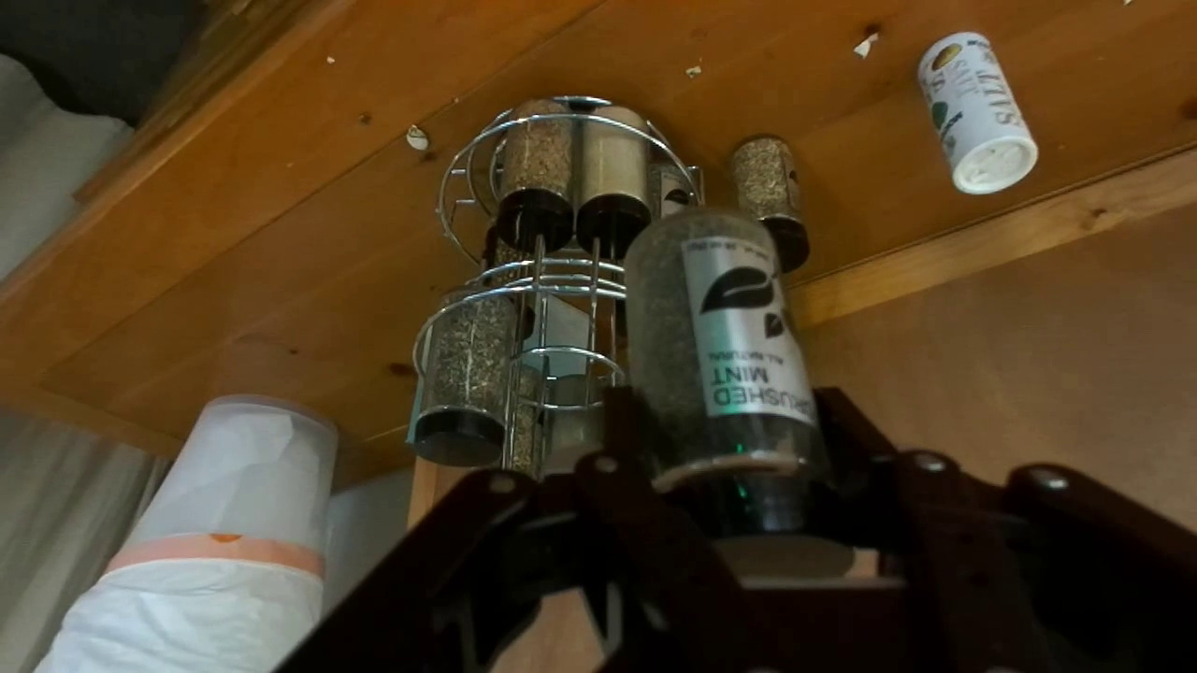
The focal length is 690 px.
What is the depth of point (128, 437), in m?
0.898
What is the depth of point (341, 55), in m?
0.420
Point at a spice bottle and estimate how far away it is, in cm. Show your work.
Pixel: (534, 216)
Edge pixels: (500, 185), (570, 185)
Apparent size = 570 − 500 = 70 px
Actual size ≈ 4.0 cm
Depth = focal length × actual size ÷ apparent size = 690 × 4.0 ÷ 70 = 39.4 cm
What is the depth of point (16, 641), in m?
1.087
